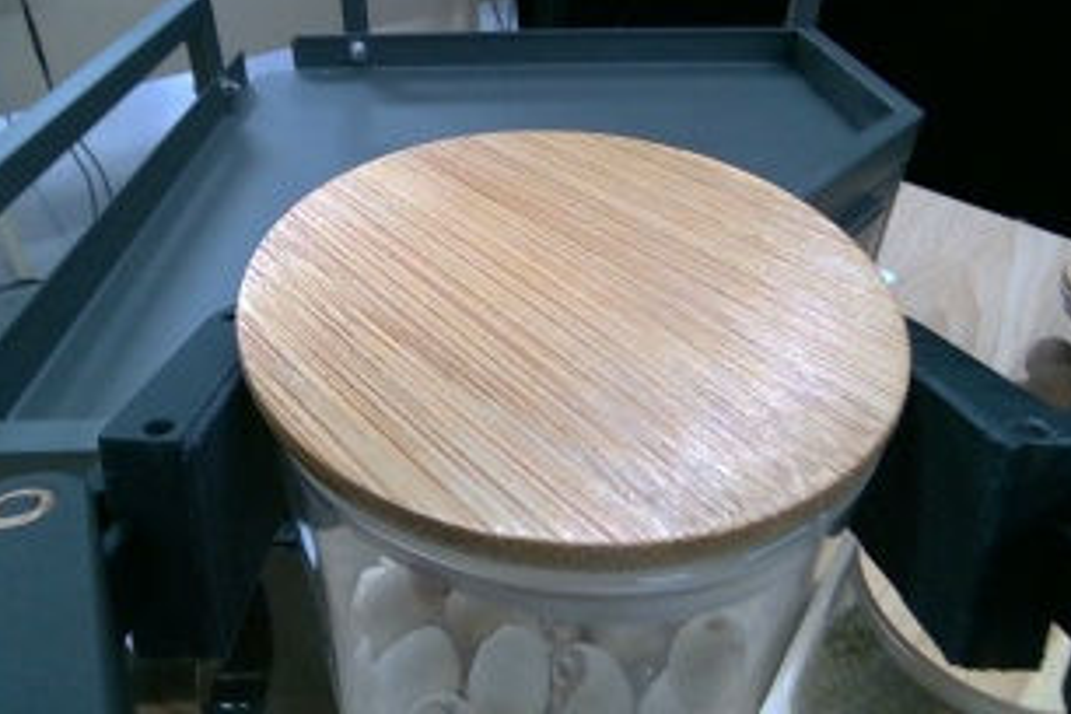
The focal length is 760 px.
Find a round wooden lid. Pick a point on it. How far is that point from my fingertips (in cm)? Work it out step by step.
Where the fingertips would meet: at (547, 345), depth ≈ 11.4 cm
Round wooden lid: at (572, 337), depth ≈ 6.8 cm
Ahead = object depth − fingertip depth = 6.8 − 11.4 = -4.6 cm
Right of the fingertips ≈ -0.2 cm
Down from the fingertips ≈ -0.4 cm
Straight-line distance = √(ahead² + right² + down²) = √((-4.6)² + (-0.2)² + (-0.4)²) = 4.6 cm
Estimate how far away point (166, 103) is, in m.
2.071
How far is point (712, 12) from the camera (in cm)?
135.3
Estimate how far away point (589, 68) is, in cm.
38.6
